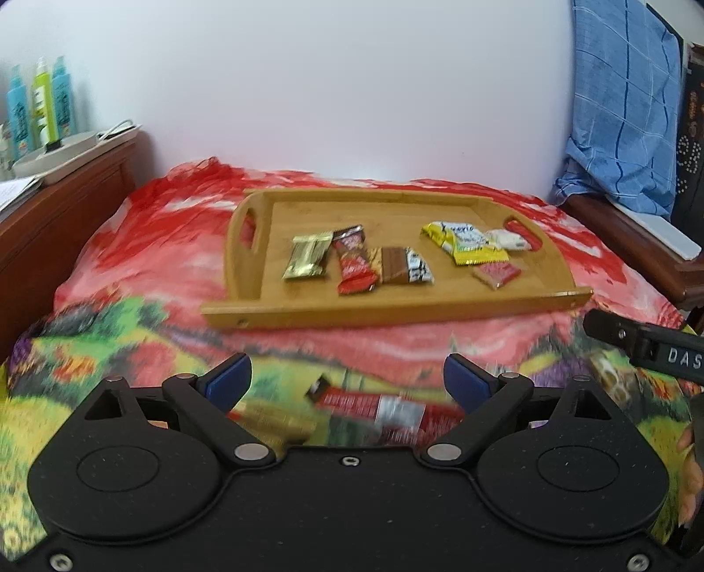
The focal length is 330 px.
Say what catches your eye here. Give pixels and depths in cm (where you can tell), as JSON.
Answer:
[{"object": "yellow packet", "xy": [467, 242], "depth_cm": 35.0}, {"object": "red bar", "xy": [387, 409], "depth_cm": 18.6}, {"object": "wooden ledge", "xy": [629, 238], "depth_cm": 46.3}, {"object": "brown bar", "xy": [405, 264], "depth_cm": 29.8}, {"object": "gold bar", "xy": [273, 418], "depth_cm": 17.4}, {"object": "blue checked cloth", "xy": [625, 101]}]

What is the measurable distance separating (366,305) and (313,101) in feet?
1.590

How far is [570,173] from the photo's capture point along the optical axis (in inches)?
24.49

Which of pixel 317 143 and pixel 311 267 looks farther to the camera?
pixel 317 143

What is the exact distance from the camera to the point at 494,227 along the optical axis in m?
0.426

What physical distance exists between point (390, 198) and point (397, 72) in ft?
0.960

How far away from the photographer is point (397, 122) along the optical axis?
601 mm

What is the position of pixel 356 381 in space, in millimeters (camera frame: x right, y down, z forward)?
(4, 72, 219)

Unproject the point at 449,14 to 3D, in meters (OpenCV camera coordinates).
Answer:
(0.193, -0.514, 0.466)

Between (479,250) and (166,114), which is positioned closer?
(479,250)

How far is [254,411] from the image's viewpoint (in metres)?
0.180

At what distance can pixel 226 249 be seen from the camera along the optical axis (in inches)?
10.93

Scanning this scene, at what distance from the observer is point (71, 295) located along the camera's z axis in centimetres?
27.8

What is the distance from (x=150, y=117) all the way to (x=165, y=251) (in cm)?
40.3

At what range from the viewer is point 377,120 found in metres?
0.597

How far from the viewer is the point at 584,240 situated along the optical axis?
1.616 feet

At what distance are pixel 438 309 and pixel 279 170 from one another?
19.17 inches
